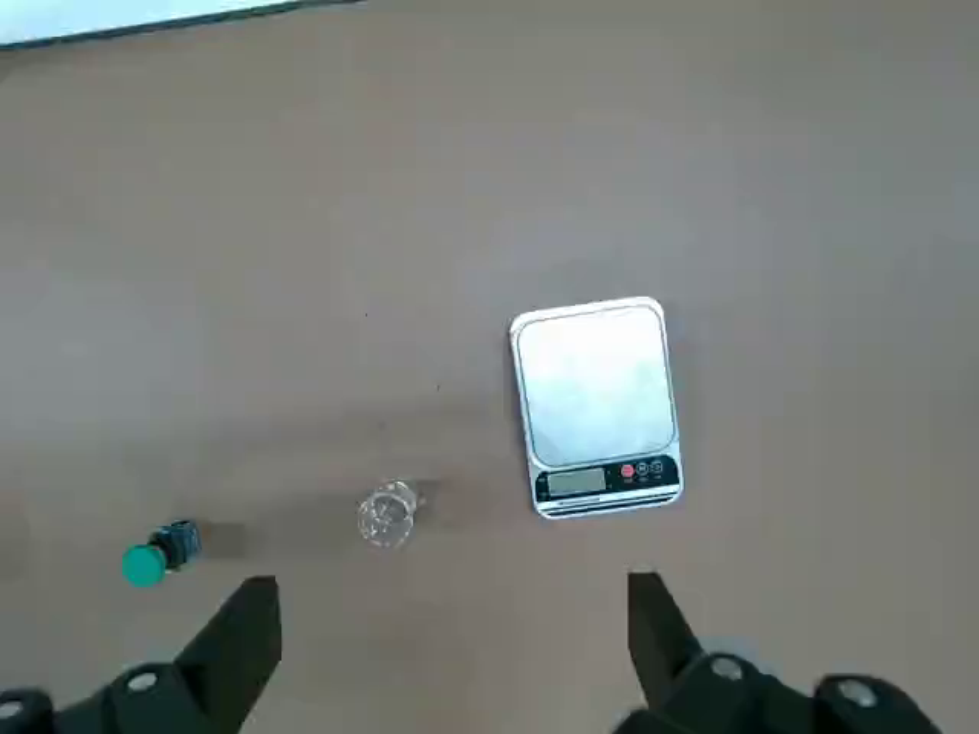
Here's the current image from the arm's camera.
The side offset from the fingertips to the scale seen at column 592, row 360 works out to 10.2 centimetres right.
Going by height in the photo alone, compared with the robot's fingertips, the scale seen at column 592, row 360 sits higher.
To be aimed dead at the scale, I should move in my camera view up.
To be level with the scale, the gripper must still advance 40.8 centimetres.
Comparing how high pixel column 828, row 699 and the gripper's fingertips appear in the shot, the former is lower.
